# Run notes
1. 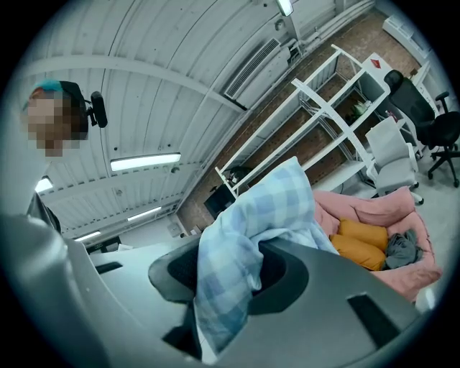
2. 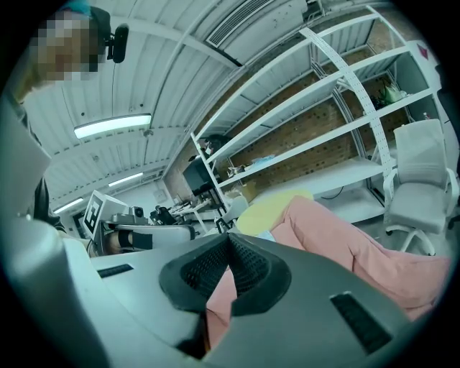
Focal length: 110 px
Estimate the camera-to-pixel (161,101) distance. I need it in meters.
1.67

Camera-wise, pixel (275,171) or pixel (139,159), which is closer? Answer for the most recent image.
pixel (275,171)

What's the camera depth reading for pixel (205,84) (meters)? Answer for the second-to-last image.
1.43

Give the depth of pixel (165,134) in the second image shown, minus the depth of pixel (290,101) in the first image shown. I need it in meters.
1.24

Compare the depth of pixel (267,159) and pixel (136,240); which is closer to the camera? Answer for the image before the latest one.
pixel (267,159)

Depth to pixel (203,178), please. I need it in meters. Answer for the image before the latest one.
3.77

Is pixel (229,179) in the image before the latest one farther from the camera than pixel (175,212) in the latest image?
Nope

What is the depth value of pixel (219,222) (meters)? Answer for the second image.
1.52

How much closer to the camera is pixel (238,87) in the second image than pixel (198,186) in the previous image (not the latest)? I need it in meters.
2.41

